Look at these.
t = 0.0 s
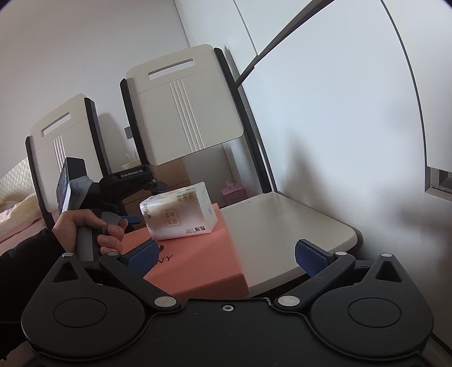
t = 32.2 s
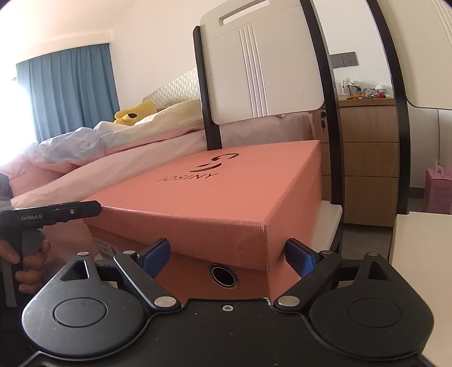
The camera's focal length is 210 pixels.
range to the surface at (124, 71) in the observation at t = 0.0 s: 1.19 metres
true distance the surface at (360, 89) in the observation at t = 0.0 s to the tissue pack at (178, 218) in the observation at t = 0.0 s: 0.35 metres
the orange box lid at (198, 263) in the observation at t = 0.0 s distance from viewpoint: 0.28 metres
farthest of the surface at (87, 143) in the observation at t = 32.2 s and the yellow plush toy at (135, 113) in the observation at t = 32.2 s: The yellow plush toy at (135, 113) in the observation at t = 32.2 s
